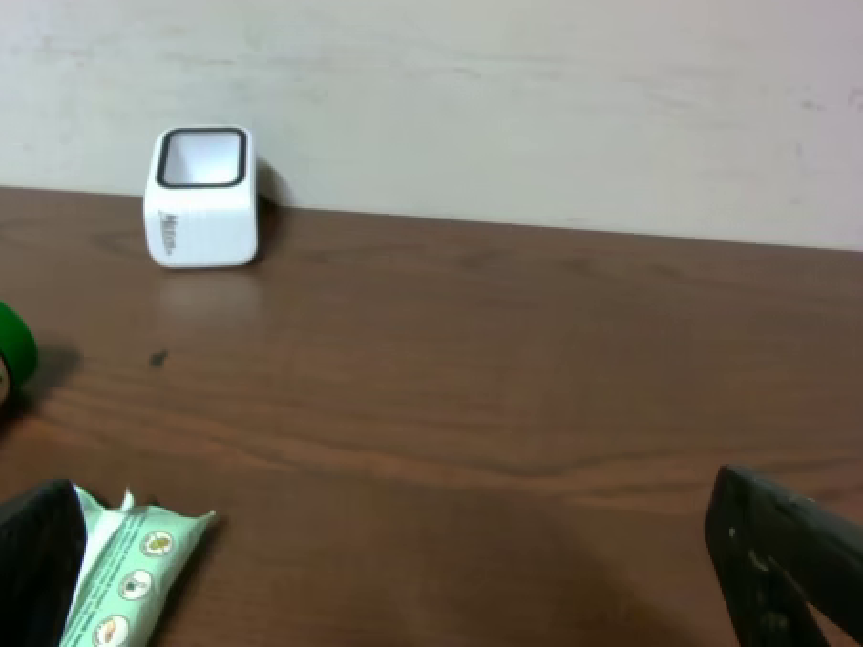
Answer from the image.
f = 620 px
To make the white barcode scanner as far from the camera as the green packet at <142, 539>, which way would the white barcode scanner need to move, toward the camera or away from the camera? Toward the camera
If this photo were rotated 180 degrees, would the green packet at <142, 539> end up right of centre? Yes
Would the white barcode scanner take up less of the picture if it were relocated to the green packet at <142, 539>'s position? No
